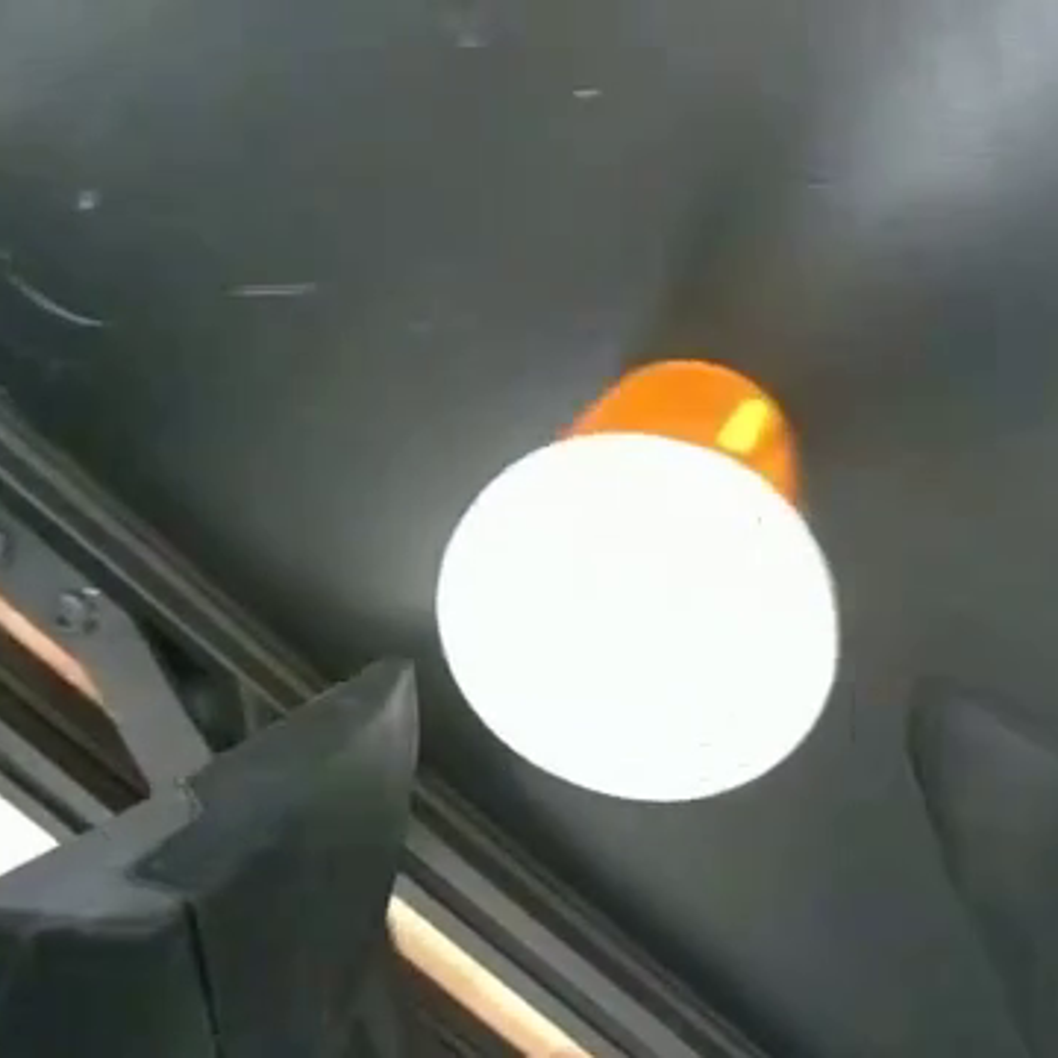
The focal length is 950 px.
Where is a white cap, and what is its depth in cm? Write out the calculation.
Pixel: (642, 612)
Edge pixels: (442, 643), (817, 543)
Size in pixels = √((817 − 442)² + (643 − 543)²) = 388 px
Actual size ≈ 4.8 cm
Depth = focal length × actual size / size in pixels = 950 × 4.8 / 388 = 11.8 cm
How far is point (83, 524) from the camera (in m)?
0.19
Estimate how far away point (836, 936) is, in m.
0.22
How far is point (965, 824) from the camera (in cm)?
9.3
